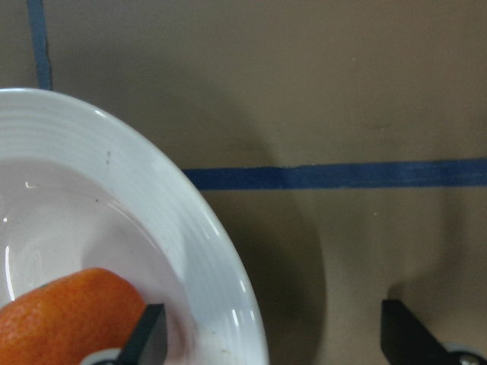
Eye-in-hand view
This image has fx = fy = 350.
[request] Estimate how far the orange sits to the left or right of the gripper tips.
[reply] Probably 72 mm to the left.
